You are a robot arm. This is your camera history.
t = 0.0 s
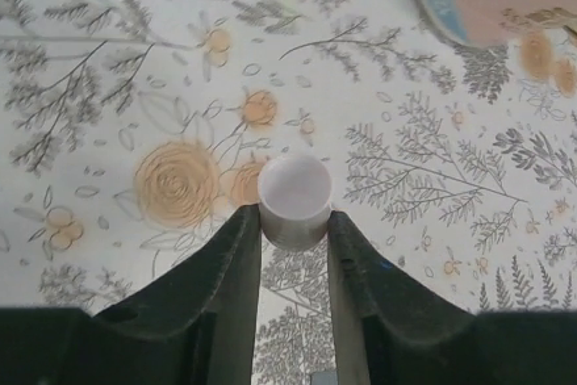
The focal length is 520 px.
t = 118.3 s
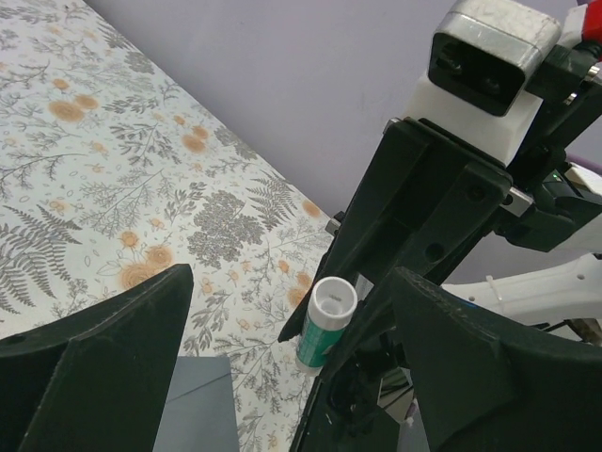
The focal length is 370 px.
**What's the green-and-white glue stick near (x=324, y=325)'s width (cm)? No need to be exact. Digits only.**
2

